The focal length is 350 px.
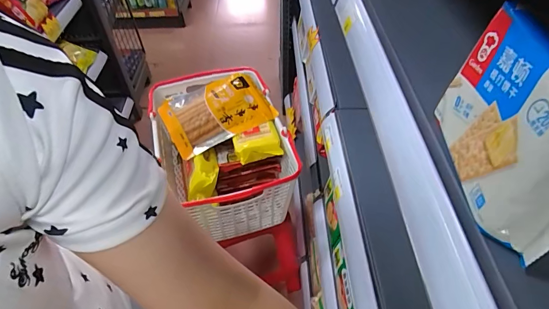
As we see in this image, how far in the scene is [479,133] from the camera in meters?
0.247

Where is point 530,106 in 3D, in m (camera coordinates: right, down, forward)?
(0.149, -0.028, 0.204)

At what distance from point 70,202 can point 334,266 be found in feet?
2.073

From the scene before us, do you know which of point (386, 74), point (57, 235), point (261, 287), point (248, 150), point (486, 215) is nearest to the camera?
point (57, 235)

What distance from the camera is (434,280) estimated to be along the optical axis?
233 millimetres

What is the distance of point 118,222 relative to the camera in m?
0.202

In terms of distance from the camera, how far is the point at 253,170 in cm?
84.6

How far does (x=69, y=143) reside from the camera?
18.6 centimetres

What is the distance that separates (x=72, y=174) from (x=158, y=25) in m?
2.173

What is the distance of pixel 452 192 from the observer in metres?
0.264

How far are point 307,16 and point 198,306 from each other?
116.8cm

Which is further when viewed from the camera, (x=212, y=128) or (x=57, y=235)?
(x=212, y=128)

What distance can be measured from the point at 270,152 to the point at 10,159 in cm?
62.0

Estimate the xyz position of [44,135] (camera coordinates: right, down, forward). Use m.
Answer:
(-0.114, -0.009, 0.174)

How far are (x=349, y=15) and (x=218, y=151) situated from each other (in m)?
0.458

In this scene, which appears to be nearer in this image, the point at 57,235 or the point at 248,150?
the point at 57,235

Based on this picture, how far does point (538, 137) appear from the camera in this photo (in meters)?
0.192

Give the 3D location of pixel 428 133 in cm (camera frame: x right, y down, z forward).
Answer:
(13.5, -1.8, 30.7)

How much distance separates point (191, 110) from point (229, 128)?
0.104 m

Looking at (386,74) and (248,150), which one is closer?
(386,74)

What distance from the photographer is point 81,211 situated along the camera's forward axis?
19.1 cm

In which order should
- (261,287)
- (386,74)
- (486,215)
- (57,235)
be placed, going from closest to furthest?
(57,235) → (486,215) → (261,287) → (386,74)

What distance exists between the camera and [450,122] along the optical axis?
11.47 inches
